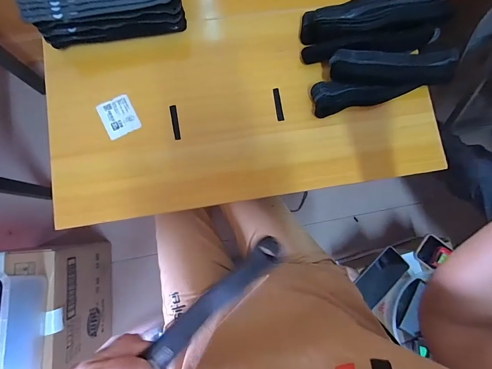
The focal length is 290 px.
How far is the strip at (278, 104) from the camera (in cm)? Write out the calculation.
Endpoints: (274, 88), (281, 121)
Real span ≈ 5.3 cm
Span in the image = √((281 - 274)² + (121 - 88)²) = 34 px
Distance = focal length × real span / span in the image = 290 × 5.3 / 34 = 45.2 cm
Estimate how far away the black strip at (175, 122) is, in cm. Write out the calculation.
Endpoints: (172, 105), (178, 140)
Real span ≈ 5.4 cm
Span in the image = √((178 - 172)² + (140 - 105)²) = 36 px
Distance = focal length × real span / span in the image = 290 × 5.4 / 36 = 43.5 cm
